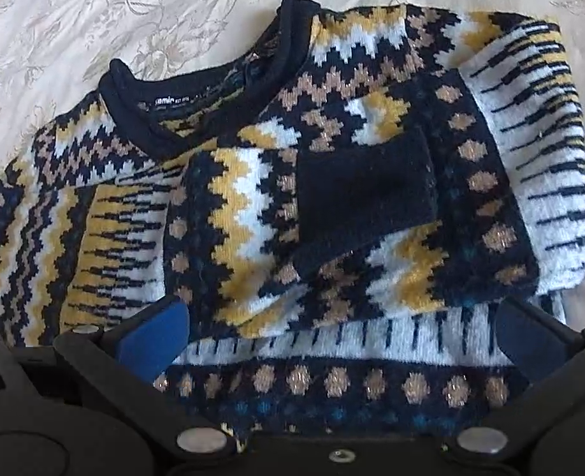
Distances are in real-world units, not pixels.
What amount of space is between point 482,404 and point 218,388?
0.385 ft

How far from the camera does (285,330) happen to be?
0.202 m

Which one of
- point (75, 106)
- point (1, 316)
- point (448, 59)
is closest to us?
point (448, 59)

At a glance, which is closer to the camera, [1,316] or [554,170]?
[554,170]

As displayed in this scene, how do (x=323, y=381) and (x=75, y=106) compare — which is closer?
(x=323, y=381)

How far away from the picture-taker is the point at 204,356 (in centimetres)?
22.3

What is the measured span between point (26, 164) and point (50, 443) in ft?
1.219

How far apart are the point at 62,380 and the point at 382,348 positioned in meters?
0.132

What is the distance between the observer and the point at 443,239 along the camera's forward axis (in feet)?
0.609

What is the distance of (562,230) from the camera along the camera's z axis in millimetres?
161

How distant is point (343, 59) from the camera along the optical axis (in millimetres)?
248

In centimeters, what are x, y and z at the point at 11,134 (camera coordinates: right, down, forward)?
(-27.9, -9.3, 39.8)

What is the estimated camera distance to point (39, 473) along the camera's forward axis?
1.96 inches

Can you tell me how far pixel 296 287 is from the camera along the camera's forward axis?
8.18 inches

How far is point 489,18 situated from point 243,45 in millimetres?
164

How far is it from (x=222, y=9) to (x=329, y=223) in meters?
0.212

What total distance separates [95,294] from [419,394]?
0.619 ft

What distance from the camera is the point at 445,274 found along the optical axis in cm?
17.8

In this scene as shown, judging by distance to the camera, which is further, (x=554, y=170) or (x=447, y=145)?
(x=447, y=145)

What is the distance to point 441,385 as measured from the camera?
6.85 inches

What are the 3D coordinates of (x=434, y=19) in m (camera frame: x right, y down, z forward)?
(0.078, -0.122, 0.236)

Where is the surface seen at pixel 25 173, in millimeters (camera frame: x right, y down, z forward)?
(-229, -49, 355)

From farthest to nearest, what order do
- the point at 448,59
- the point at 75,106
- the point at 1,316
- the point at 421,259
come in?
the point at 75,106 > the point at 1,316 > the point at 448,59 > the point at 421,259
